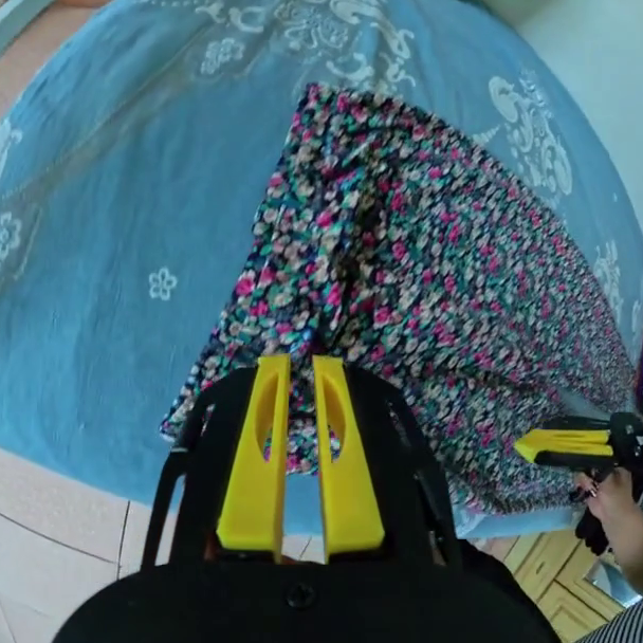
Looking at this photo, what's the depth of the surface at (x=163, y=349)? 18.6 centimetres
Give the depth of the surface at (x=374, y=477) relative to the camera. 7.2 centimetres
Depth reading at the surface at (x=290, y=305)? 21.2 centimetres
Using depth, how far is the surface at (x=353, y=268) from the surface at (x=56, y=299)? 21.8 centimetres
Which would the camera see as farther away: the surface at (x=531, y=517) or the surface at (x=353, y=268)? the surface at (x=531, y=517)
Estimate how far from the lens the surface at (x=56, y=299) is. 15.5 centimetres
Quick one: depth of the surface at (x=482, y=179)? 28.6 centimetres
